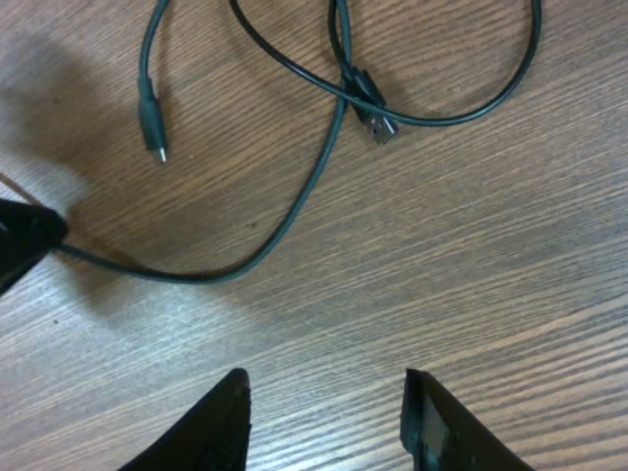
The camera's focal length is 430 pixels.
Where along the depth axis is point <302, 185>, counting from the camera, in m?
0.201 metres.
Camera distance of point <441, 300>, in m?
0.191 metres.
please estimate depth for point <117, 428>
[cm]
24.5 centimetres.
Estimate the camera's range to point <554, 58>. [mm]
168 millimetres.
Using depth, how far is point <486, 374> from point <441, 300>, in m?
0.040 metres.
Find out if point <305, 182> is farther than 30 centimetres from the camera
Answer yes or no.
No.
